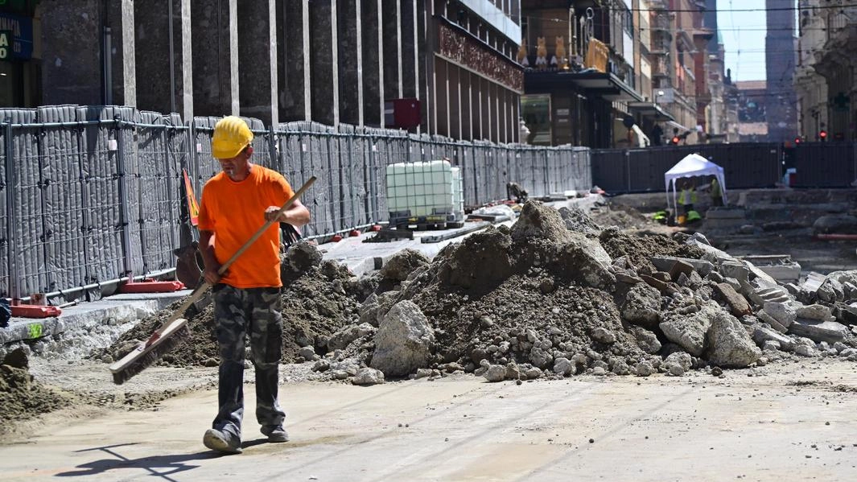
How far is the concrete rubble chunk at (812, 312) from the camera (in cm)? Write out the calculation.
Edge pixels: (795, 313), (834, 316)
Actual size: about 37.4 cm
Apparent size = sqrt((834 - 795)^2 + (316 - 313)^2) = 39 px
Focal length: about 1350 px
Depth = focal length * actual size / apparent size = 1350 * 37.4 / 39 = 1294.6 cm
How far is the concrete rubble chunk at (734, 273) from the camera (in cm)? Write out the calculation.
Edge pixels: (719, 266), (749, 279)
Actual size: about 34.1 cm
Apparent size = sqrt((749 - 719)^2 + (279 - 266)^2) = 33 px
Depth = focal length * actual size / apparent size = 1350 * 34.1 / 33 = 1395.0 cm
